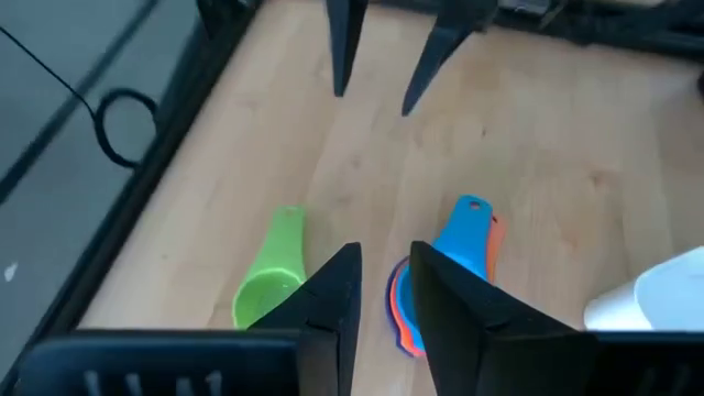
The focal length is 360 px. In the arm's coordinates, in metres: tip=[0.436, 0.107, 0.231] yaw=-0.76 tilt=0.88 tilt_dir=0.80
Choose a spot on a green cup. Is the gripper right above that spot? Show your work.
Green cup: at (275, 278)
Going straight down, the gripper lands at: (365, 358)
Gap right in the picture ≈ -0.080 m
Gap up in the picture ≈ 0.061 m
Picture right, in the arm's axes = (cos(yaw), sin(yaw)) = (cos(-0.76), sin(-0.76)) = (0.725, -0.689)
Picture up, in the arm's axes = (-sin(yaw), cos(yaw)) = (0.689, 0.725)
Move = gap right × picture right + gap up × picture up = -0.080 × (0.725, -0.689) + 0.061 × (0.689, 0.725) = (-0.016, 0.099) m
Target = tip + move = (0.436, 0.107) + (-0.016, 0.099) = (0.420, 0.206) m
Distance to move = √((-0.016)² + 0.099²) = 0.100 m
Lined up (within 0.02 m)? 0.100 ≥ 0.02, so no
